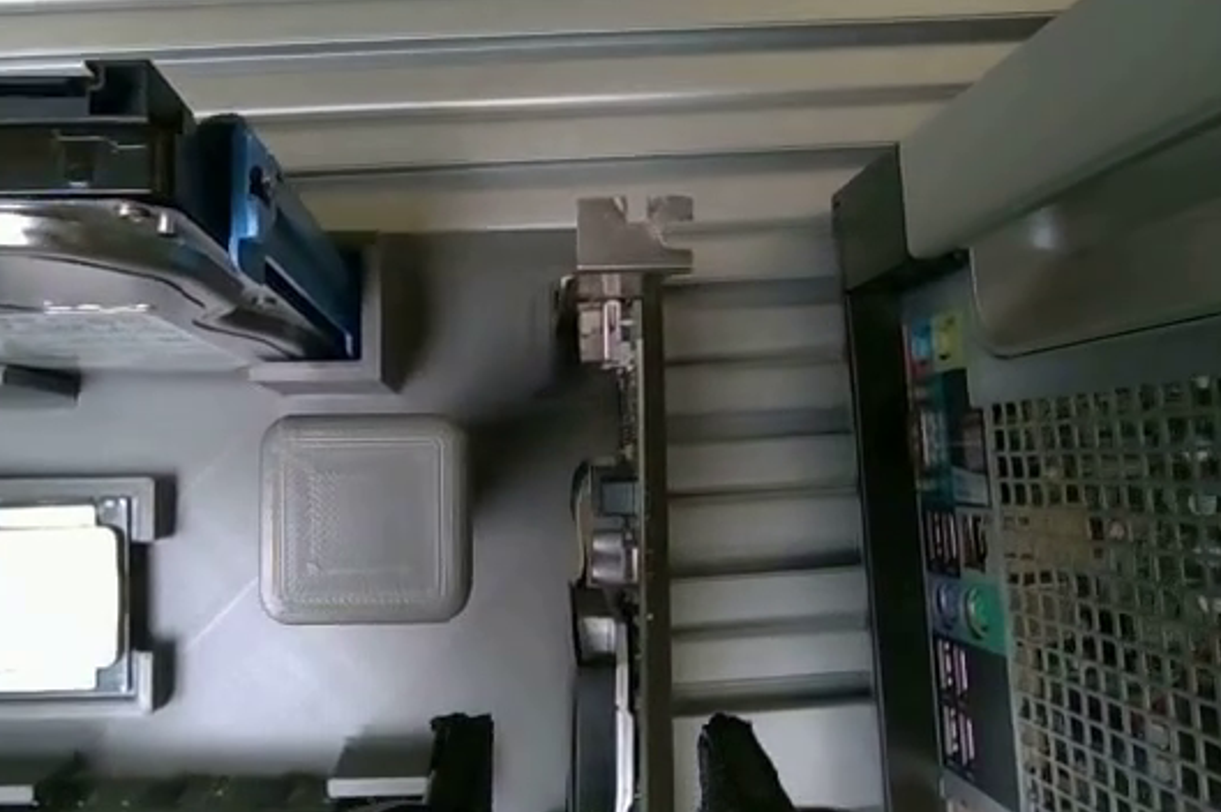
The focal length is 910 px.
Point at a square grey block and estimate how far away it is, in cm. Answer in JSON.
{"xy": [368, 522], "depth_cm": 12.2}
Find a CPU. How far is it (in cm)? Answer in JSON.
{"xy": [47, 605], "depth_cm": 24.3}
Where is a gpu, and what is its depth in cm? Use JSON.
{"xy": [622, 529], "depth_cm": 19.0}
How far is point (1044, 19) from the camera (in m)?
0.285
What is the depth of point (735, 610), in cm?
27.1
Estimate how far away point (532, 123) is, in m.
0.279
